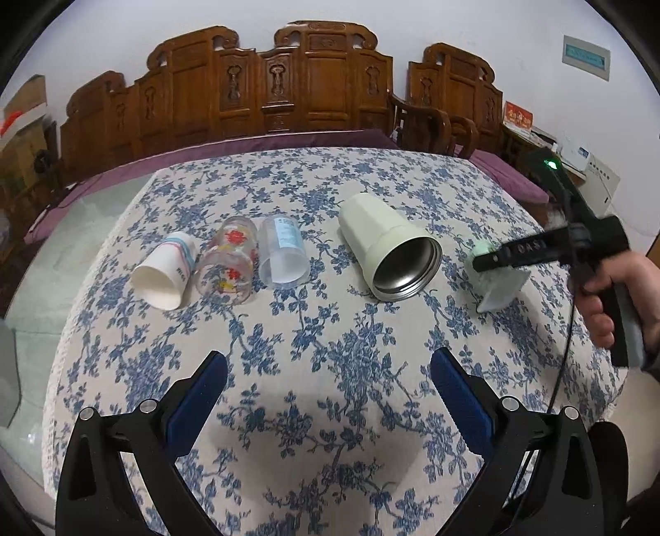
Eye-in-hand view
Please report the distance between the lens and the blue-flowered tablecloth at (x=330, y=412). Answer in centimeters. About 20.7 centimeters from the camera.
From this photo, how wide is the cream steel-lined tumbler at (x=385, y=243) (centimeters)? About 7.4 centimeters across.
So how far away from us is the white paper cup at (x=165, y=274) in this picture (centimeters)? It's about 23.6 centimeters away.
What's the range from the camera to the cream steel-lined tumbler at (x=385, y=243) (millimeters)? 244 millimeters from the camera.
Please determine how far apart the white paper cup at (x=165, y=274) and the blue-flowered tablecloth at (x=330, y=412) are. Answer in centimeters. Straight line: 22.2 centimeters.
